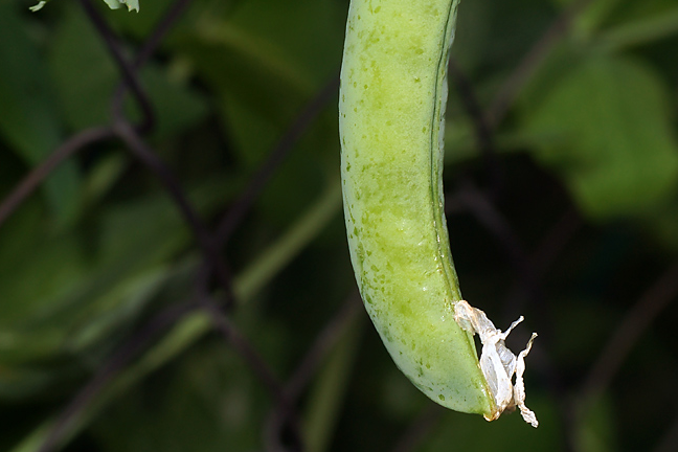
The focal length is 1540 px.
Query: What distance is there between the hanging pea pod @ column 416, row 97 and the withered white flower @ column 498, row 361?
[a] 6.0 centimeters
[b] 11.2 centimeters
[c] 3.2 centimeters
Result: c
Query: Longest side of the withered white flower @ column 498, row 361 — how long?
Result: 1.7 centimeters
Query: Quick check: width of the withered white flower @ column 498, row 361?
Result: 0.8 centimeters
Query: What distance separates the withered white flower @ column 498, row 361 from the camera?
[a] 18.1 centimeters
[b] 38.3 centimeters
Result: a
